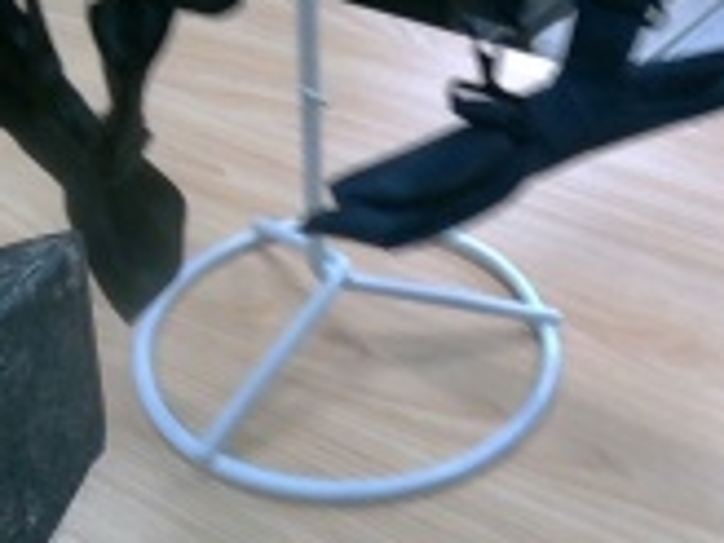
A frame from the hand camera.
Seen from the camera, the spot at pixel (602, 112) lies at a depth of 0.210 m.
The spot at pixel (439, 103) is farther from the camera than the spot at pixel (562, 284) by 0.111 m.
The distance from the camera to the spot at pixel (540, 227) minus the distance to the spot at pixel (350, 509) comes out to 0.108 m.
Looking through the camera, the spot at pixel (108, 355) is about 0.317 m away.
